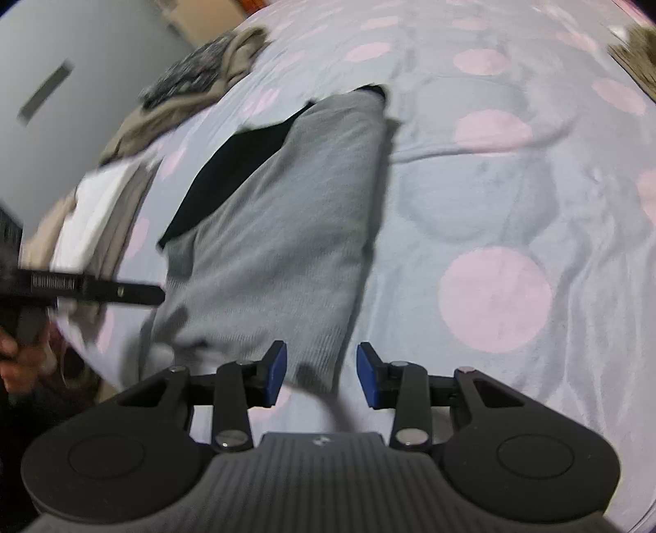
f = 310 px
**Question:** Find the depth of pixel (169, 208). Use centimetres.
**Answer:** 39.2 cm, roughly.

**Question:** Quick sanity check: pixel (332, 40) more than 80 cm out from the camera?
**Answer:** no

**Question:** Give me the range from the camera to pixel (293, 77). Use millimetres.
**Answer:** I'd say 410 mm.

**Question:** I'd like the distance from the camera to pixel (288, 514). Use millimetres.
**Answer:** Pixel (288, 514) sits about 37 mm away.

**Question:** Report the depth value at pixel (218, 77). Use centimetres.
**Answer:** It's about 50.0 cm away.

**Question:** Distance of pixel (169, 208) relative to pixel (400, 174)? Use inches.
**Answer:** approx 12.8 in

